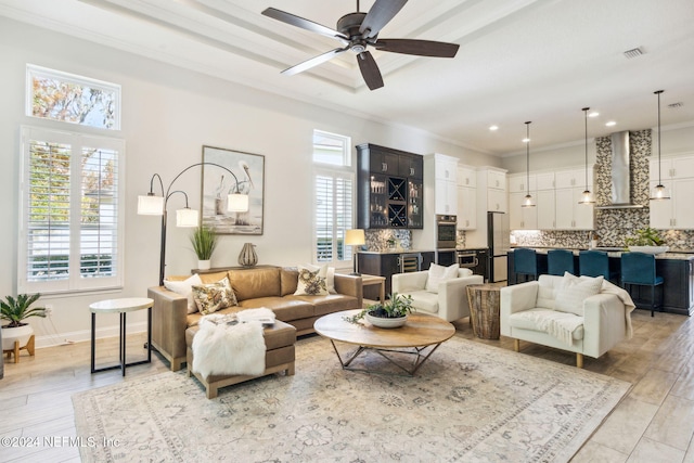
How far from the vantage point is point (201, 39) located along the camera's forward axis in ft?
13.7

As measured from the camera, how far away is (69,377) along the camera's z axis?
311 cm

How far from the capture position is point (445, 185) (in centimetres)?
787

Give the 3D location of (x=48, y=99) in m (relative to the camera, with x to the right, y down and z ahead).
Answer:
(-3.32, -1.47, 3.99)

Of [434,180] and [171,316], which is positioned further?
[434,180]

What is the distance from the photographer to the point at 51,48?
12.8 feet

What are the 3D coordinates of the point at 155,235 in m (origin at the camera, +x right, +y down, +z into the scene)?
(-2.42, 0.05, 4.54)

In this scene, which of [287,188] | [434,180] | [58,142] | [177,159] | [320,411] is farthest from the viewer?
[434,180]

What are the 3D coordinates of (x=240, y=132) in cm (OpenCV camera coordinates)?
(-157, -145, 527)

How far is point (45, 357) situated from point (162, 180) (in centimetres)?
225

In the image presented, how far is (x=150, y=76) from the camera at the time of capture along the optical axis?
448 cm

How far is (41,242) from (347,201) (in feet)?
14.2

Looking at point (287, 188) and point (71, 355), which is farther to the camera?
point (287, 188)

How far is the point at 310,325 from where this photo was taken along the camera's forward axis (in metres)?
4.23

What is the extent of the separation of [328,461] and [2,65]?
15.8 feet

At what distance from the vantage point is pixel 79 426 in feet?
7.72

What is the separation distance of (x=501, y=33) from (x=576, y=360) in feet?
11.6

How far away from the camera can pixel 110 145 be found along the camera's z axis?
4.19 m

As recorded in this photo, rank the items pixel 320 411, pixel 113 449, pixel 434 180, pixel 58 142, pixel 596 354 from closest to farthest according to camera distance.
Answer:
1. pixel 113 449
2. pixel 320 411
3. pixel 596 354
4. pixel 58 142
5. pixel 434 180

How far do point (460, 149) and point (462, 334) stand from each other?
5.89 m

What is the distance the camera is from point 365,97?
593 cm

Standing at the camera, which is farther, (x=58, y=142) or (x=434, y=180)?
(x=434, y=180)

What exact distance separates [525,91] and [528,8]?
2309 mm
